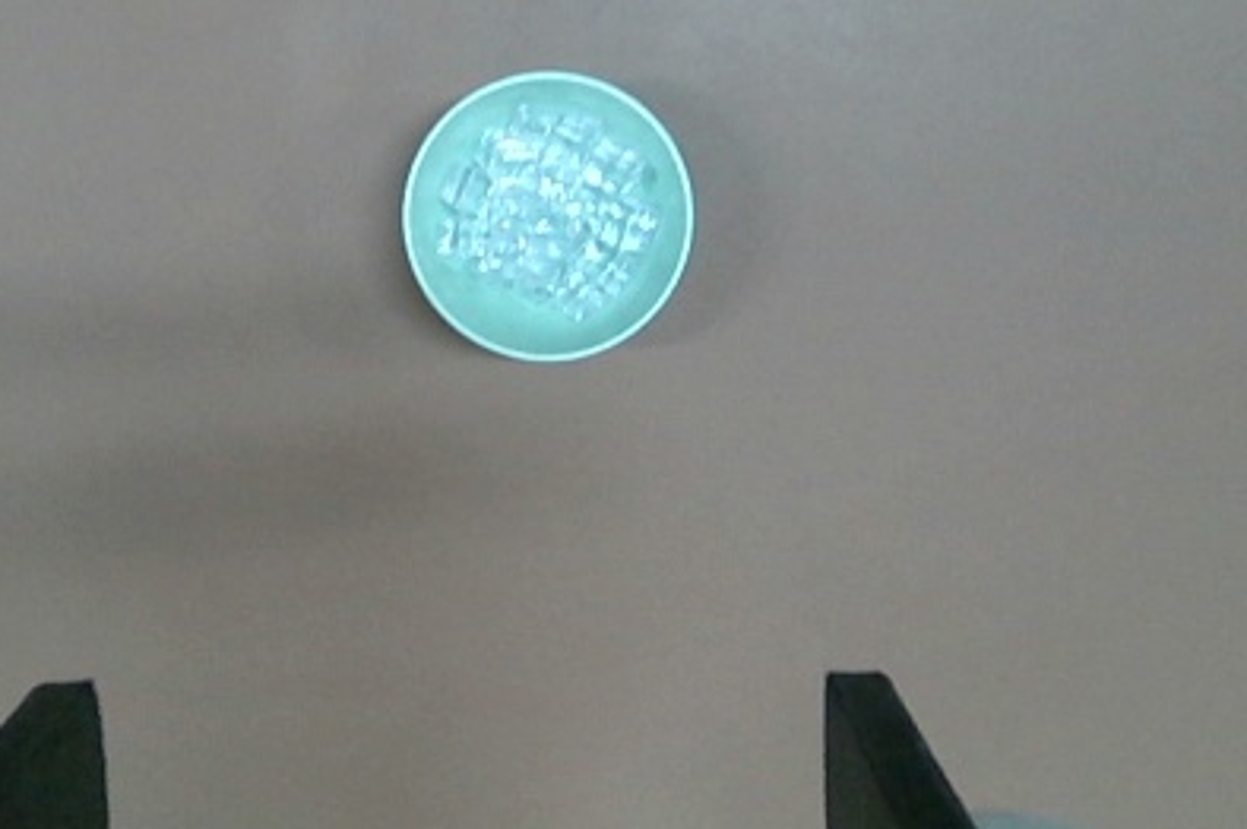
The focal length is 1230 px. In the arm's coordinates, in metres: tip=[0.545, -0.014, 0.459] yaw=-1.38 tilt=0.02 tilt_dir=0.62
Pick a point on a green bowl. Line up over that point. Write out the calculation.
Green bowl: at (507, 324)
Going straight down, the gripper lands at: (520, 281)
Gap right in the image ~ -0.006 m
Gap up in the image ~ -0.020 m
Image right, in the arm's axes = (cos(yaw), sin(yaw)) = (cos(-1.38), sin(-1.38)) = (0.190, -0.982)
Image up, in the arm's axes = (-sin(yaw), cos(yaw)) = (0.982, 0.190)
Move = gap right * image right + gap up * image up = -0.006 * (0.190, -0.982) + (-0.020) * (0.982, 0.190) = (-0.021, 0.002) m
Target = tip + move = (0.545, -0.014) + (-0.021, 0.002) = (0.524, -0.012) m
Distance to move = sqrt((-0.021)**2 + 0.002**2) = 0.021 m
Lined up before the move (within 0.02 m)? 0.021 >= 0.02, so no
